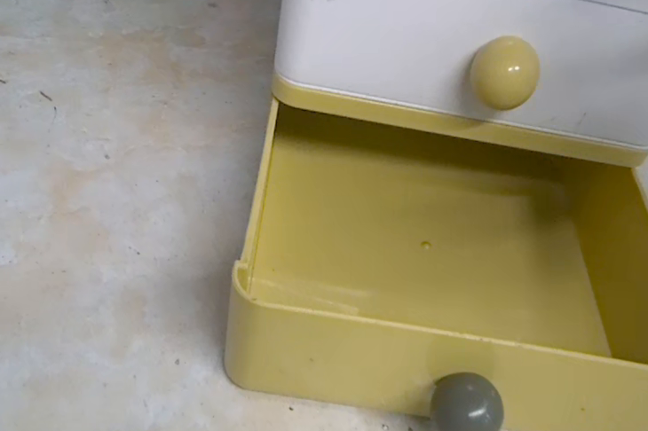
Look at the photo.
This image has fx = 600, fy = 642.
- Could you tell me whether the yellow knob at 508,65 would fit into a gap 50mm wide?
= yep
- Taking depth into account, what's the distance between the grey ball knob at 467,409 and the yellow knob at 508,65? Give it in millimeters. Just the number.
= 134
